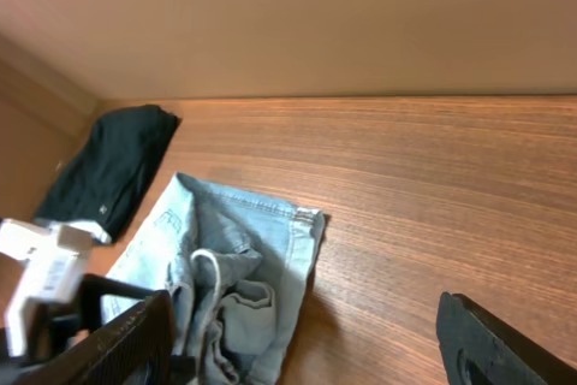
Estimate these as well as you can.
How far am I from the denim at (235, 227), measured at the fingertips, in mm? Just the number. 388
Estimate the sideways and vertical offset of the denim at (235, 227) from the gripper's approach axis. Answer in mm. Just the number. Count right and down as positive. [-98, 190]
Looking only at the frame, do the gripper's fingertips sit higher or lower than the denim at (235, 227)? lower
